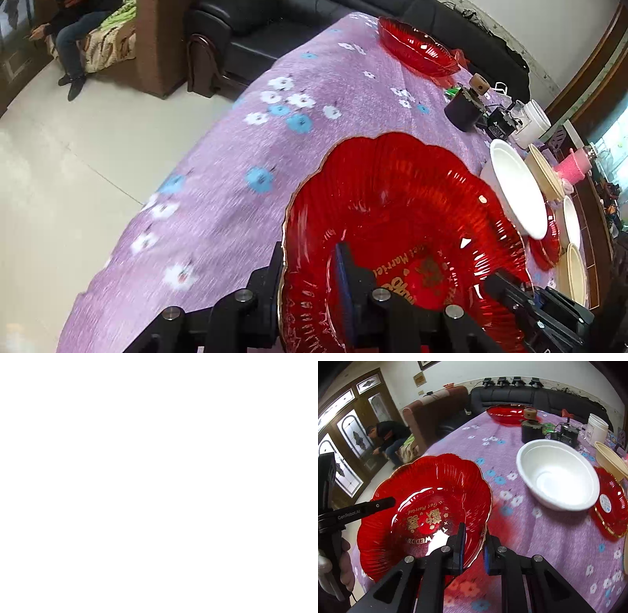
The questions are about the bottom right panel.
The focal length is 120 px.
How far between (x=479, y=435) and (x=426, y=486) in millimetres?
235

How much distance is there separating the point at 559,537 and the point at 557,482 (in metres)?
0.104

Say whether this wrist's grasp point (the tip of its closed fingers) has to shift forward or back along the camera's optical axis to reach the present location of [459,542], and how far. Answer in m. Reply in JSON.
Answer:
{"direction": "back", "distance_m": 0.044}

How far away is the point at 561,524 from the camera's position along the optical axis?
0.456 ft

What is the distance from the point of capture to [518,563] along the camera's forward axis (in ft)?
0.198

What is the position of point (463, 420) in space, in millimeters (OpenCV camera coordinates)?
(-92, -848, 1162)

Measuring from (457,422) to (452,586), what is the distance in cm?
137.3

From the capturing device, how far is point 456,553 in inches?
2.93

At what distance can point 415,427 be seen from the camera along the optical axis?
100.1cm

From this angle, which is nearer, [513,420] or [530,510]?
[530,510]

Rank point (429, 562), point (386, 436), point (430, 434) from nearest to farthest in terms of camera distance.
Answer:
point (429, 562) → point (430, 434) → point (386, 436)

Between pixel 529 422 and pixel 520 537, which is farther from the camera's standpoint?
pixel 529 422

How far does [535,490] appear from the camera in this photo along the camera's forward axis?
0.417 ft

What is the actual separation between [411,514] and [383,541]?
7.0cm

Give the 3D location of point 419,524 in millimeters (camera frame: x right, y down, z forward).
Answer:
(-77, 44, 163)

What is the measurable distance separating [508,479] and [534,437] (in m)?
0.147

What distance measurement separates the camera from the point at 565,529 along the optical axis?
132 mm

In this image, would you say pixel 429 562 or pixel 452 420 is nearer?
pixel 429 562

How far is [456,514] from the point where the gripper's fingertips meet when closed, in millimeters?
42

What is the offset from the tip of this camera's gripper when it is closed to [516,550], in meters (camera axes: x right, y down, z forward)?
(0.059, 0.038, 0.010)

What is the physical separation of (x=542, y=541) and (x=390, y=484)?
0.265m

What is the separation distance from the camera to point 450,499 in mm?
181

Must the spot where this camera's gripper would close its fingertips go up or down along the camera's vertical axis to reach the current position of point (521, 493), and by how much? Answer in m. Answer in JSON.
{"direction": "up", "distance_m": 0.039}

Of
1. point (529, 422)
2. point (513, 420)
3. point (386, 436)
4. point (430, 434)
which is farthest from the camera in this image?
point (386, 436)

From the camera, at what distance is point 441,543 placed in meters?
0.143

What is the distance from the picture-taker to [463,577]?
132mm

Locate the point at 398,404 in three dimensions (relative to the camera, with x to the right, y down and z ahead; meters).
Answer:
(-1.831, -2.277, 1.927)
